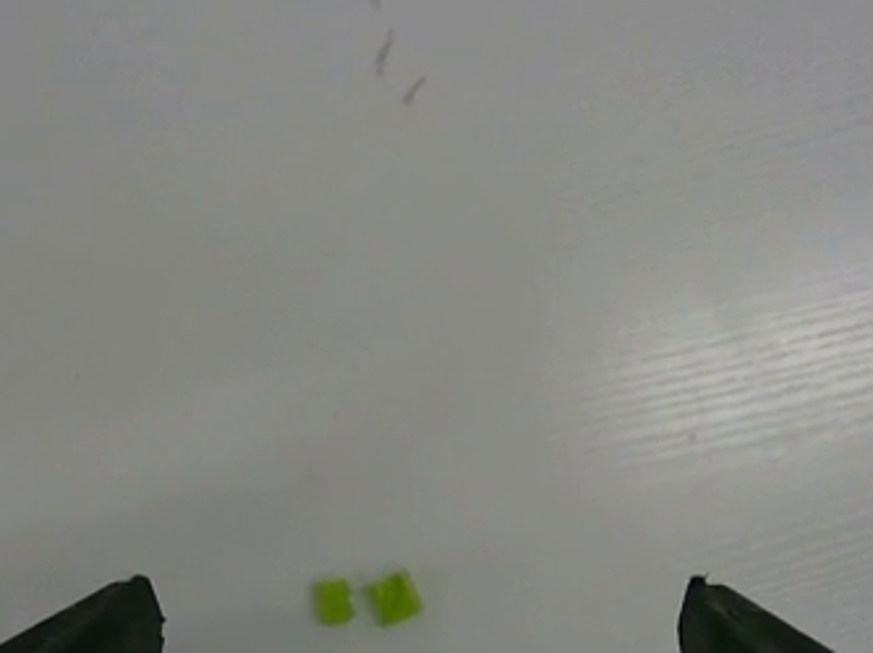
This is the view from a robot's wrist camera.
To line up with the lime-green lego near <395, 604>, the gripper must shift left.
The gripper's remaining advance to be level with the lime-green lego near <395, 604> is 0.12 metres.
